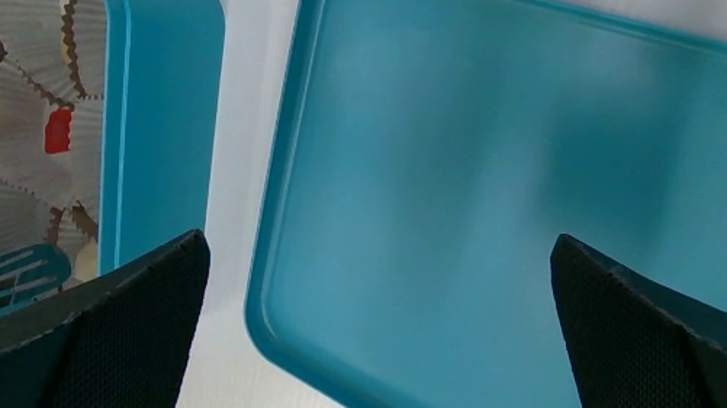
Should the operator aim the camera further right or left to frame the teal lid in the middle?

Right

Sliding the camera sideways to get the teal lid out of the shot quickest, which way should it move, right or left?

Left

